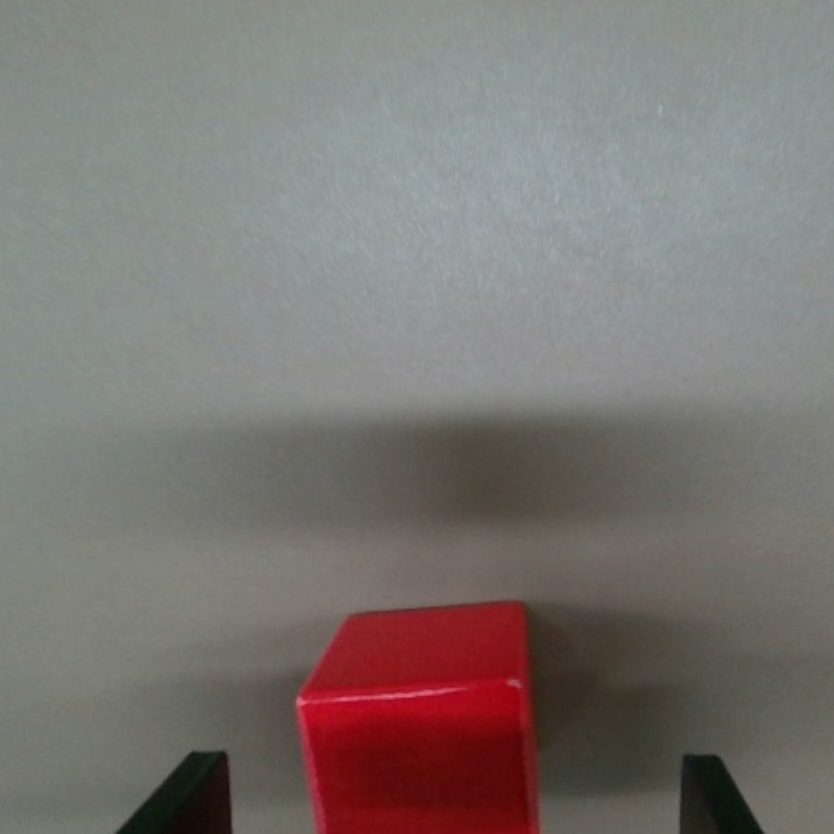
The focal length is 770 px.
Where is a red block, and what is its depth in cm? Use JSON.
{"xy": [414, 706], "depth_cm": 16.4}
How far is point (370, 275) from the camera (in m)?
0.19
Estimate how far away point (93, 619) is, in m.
0.21
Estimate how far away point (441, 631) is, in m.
0.19
